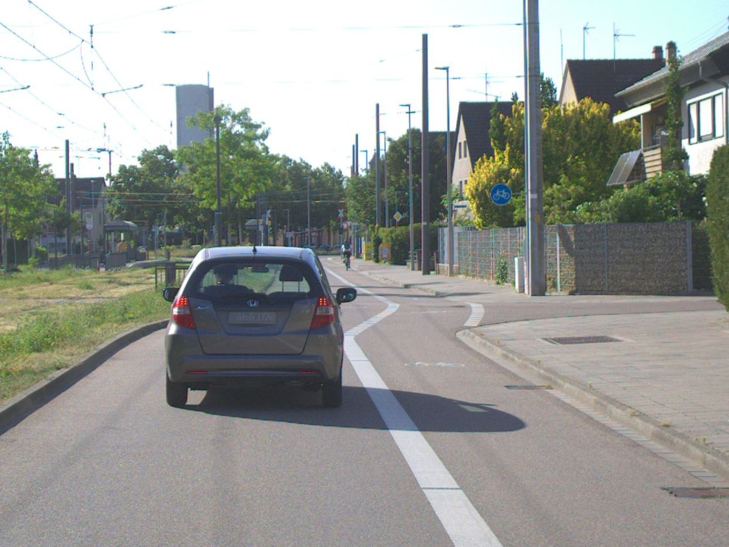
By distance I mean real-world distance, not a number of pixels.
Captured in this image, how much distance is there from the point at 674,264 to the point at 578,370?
28968 millimetres

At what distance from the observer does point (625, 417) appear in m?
18.4

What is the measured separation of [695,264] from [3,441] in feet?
122

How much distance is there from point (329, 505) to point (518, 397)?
867 cm

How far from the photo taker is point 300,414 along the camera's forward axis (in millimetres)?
18631

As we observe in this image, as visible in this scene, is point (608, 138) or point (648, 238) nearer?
point (648, 238)

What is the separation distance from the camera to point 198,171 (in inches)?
2627

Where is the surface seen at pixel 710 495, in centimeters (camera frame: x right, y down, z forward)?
(224, 142, 1304)

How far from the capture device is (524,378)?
23.6 metres

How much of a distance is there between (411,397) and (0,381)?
4.27 metres

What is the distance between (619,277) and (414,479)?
3982 cm

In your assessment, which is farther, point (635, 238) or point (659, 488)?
point (635, 238)

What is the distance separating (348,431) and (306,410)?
1.89m

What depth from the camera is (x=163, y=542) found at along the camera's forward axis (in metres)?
10.8

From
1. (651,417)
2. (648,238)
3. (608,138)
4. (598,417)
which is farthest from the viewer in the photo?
(608,138)

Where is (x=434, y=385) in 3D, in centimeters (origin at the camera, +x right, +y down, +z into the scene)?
(78, 123, 2241)

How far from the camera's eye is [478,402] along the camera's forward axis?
19.9 meters

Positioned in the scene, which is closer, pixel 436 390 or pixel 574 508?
pixel 574 508

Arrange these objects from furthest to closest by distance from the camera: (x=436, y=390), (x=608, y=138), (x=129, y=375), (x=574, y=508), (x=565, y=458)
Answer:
1. (x=608, y=138)
2. (x=129, y=375)
3. (x=436, y=390)
4. (x=565, y=458)
5. (x=574, y=508)

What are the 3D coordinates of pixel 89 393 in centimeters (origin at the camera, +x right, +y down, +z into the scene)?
(-287, 124, 2091)

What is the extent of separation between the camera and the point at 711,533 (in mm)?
11352

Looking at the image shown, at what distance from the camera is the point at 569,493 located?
13.0 meters

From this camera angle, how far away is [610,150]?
262ft
